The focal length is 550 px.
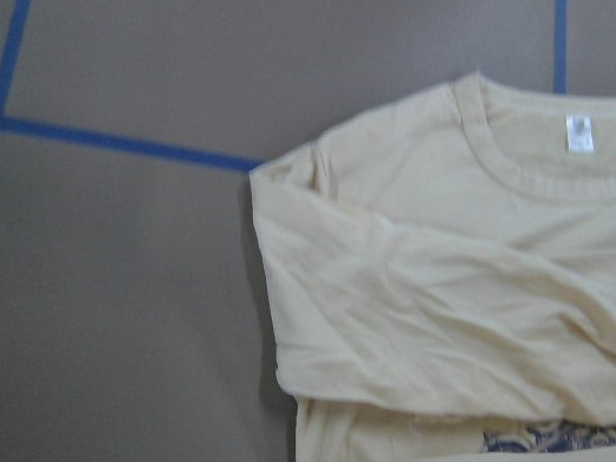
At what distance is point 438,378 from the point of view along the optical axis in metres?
0.369

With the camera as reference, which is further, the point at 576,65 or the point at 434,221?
the point at 576,65

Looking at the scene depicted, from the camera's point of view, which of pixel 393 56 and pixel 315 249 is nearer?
pixel 315 249

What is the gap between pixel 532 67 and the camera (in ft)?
1.415

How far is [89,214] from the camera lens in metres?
0.360

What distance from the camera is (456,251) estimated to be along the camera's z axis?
1.276ft

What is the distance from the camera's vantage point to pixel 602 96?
0.435 meters

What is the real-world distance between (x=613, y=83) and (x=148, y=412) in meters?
0.421

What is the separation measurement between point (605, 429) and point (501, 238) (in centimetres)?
14.7

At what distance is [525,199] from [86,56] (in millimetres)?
327

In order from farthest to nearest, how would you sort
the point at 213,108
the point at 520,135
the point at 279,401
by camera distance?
the point at 520,135 > the point at 213,108 > the point at 279,401

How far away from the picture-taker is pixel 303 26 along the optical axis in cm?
41.1

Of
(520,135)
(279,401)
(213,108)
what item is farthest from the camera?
(520,135)

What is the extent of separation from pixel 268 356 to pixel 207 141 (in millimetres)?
153

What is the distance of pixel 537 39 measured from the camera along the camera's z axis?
43.8 cm

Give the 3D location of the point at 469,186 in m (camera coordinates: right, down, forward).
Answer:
(0.116, -0.032, 0.399)

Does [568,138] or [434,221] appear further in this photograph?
[568,138]

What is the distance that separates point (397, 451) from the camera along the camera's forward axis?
355 millimetres

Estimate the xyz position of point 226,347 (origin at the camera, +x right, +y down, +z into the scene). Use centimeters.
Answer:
(-5.3, 7.6, 35.5)

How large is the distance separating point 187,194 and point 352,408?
0.591 feet

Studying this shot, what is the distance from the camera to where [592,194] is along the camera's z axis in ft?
1.350

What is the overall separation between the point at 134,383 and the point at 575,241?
32.2 centimetres

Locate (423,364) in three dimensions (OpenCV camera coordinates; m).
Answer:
(0.077, 0.090, 0.369)
